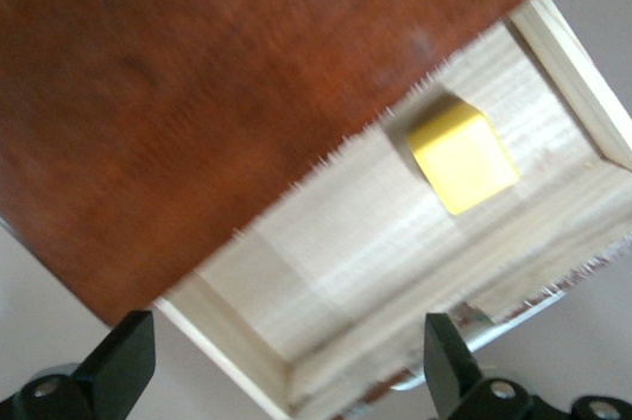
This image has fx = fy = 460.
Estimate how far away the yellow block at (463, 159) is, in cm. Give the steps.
True span ~ 6.1 cm
Endpoints: (438, 117), (487, 198)
Span in the image = sqrt((487 - 438)**2 + (198 - 117)**2) = 95 px
Distance = focal length * true span / span in the image = 460 * 6.1 / 95 = 29.5 cm
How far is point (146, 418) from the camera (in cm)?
51.0
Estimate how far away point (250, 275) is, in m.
0.37
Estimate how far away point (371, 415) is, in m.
0.53
